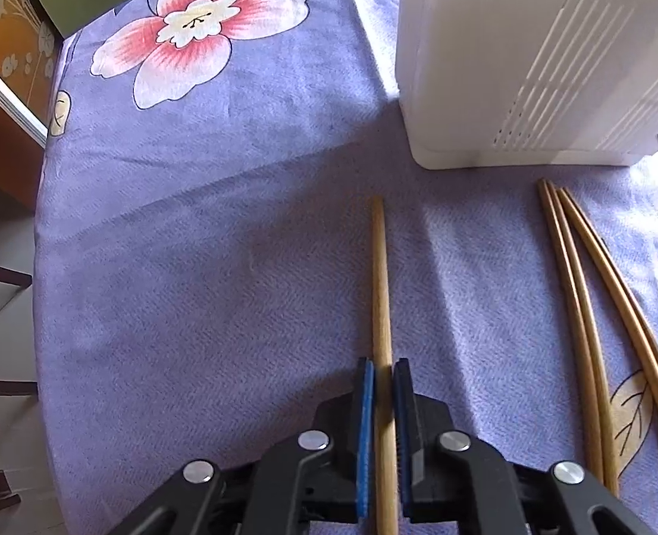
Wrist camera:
Which is nearer to the camera, would you say: pixel (413, 220) or pixel (372, 521)?
1) pixel (372, 521) 2) pixel (413, 220)
1)

Which is nearer to the camera, would you say: pixel (386, 309) or pixel (195, 234)?
1) pixel (386, 309) 2) pixel (195, 234)
1)

Which is nearer to the camera, would you say: pixel (109, 50) or pixel (423, 155)?
1) pixel (109, 50) 2) pixel (423, 155)
2)

